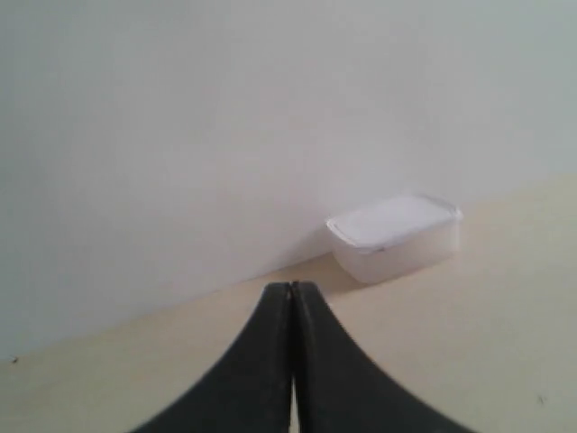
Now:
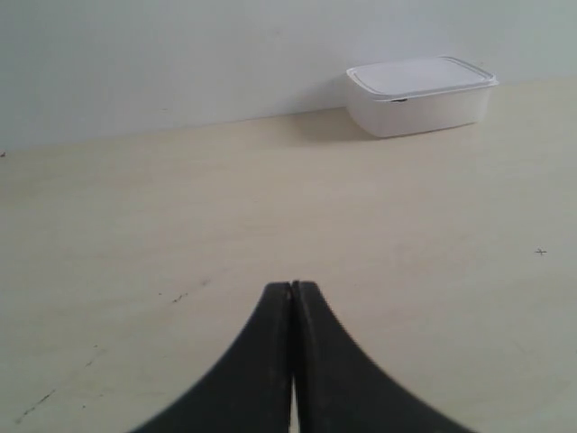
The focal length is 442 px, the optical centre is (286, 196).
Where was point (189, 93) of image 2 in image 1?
[187, 268]
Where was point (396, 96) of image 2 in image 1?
[376, 245]
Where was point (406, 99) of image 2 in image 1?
[385, 249]
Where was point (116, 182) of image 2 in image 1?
[125, 376]
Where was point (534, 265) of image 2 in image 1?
[539, 411]
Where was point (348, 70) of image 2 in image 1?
[328, 222]
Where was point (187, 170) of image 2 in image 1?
[192, 350]
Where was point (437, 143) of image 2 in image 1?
[424, 282]
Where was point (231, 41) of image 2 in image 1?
[220, 217]
